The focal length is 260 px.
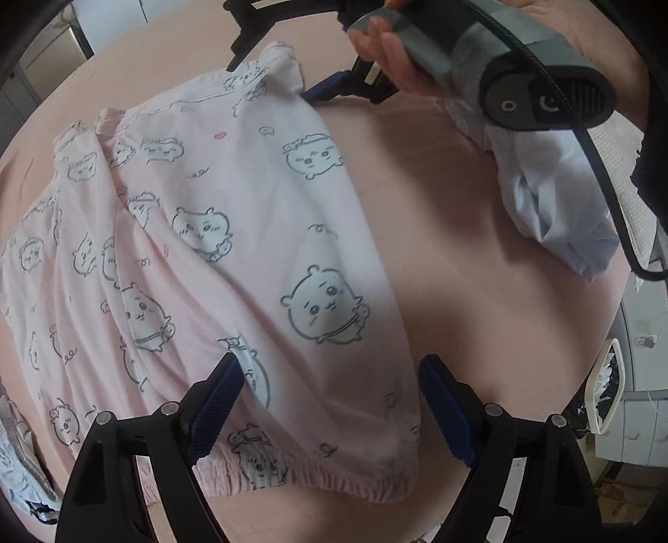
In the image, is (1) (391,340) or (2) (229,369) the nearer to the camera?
(2) (229,369)

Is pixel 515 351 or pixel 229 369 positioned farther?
pixel 515 351

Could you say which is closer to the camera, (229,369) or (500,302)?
(229,369)

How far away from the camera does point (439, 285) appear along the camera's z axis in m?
0.132

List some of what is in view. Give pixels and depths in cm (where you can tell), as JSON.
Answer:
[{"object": "pink cartoon-print garment", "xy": [234, 258], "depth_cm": 12.7}, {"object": "crumpled pale blue garment", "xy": [551, 208]}, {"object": "peach-pink bed sheet", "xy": [459, 233], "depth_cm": 13.9}]

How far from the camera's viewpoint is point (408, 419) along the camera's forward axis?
0.368 ft

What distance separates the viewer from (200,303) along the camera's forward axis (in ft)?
0.382

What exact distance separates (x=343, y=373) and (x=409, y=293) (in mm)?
53

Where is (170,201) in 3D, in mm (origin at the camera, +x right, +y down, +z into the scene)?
(-100, -51, 131)

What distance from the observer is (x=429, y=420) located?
0.383 ft

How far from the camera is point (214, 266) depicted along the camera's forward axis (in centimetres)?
12.5

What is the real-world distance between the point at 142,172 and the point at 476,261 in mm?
233

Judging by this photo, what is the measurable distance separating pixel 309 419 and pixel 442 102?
251mm

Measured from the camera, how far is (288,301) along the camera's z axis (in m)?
0.121

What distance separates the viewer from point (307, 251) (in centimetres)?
12.7

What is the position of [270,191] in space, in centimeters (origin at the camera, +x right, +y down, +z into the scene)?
(-3.5, -5.2, 13.6)

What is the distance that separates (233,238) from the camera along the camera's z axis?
130 mm

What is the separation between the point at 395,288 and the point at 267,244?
7.0 cm
